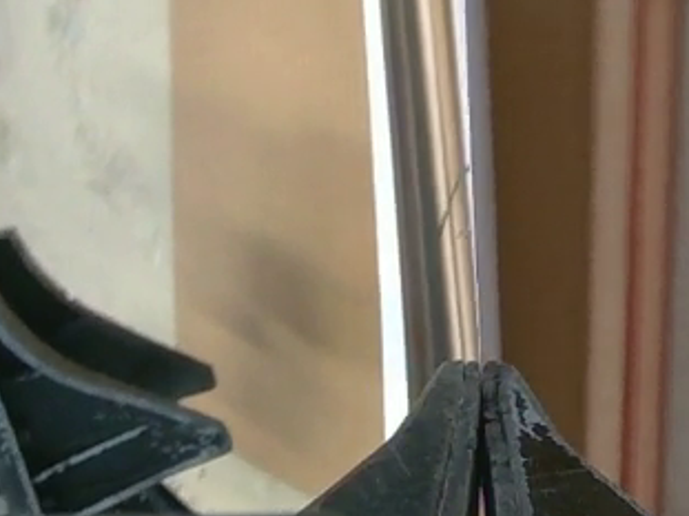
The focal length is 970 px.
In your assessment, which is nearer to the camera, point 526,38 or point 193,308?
point 526,38

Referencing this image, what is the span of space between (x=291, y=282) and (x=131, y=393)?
0.358ft

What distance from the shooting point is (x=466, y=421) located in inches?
4.40

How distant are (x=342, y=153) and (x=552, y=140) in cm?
12.4

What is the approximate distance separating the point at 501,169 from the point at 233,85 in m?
0.19

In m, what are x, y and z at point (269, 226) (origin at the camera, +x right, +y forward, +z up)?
(-0.036, 0.500, 0.016)

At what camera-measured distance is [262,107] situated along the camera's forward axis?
49.2 centimetres

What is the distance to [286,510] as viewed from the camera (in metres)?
0.52

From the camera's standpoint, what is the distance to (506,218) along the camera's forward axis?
36.9cm

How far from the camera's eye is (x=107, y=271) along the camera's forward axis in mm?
659

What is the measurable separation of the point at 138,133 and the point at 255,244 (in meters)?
0.14

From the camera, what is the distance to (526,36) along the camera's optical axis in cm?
34.9

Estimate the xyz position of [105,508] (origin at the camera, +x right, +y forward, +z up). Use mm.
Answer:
(-95, 414, -101)

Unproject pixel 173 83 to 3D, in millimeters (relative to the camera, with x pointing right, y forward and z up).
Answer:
(-94, 558, 99)

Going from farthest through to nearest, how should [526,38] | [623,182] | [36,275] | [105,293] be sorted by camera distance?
[105,293]
[36,275]
[526,38]
[623,182]

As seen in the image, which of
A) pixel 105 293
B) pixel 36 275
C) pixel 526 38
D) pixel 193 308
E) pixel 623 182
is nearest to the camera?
pixel 623 182

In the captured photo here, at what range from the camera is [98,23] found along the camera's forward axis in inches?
24.72

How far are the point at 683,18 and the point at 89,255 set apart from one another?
0.47 m

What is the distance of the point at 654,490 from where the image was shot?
0.33 meters

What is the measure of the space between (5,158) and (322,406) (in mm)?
414

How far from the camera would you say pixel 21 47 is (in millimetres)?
729

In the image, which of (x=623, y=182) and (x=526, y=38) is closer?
(x=623, y=182)
